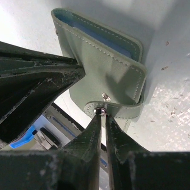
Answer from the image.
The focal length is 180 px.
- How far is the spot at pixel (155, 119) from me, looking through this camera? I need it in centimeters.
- 15.3cm from the camera.
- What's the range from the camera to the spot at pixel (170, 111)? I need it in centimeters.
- About 13.3cm.
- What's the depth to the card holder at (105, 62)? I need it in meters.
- Maybe 0.120m.
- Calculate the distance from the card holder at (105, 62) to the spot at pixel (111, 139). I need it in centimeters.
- That's roughly 5.2cm.
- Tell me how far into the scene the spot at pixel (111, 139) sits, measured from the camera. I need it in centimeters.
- 9.2cm, roughly.
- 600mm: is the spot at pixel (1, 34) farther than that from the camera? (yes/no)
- no
